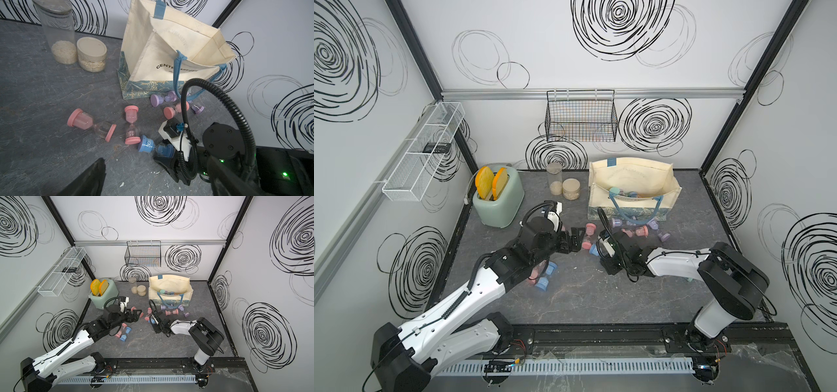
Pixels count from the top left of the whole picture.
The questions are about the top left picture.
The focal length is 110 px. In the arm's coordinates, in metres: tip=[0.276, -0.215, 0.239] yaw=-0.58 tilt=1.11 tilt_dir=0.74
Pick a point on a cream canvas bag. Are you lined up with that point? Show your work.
Cream canvas bag: at (161, 59)
Going straight down, the gripper lands at: (114, 171)
Error right in the image ≈ 0.049 m
Error up in the image ≈ 0.232 m
Image right, in the arm's axes = (cos(yaw), sin(yaw)) = (cos(-0.58), sin(-0.58)) = (0.836, -0.548)
Image up, in the arm's axes = (-sin(yaw), cos(yaw)) = (0.548, 0.836)
Move = error right × image right + error up × image up = 0.049 × (0.836, -0.548) + 0.232 × (0.548, 0.836) = (0.168, 0.167) m
Target = tip + move = (0.276, -0.215) + (0.168, 0.167) = (0.444, -0.048) m
Length of the move = √(0.168² + 0.167²) = 0.237 m
Lined up (within 0.02 m)? 0.237 ≥ 0.02, so no
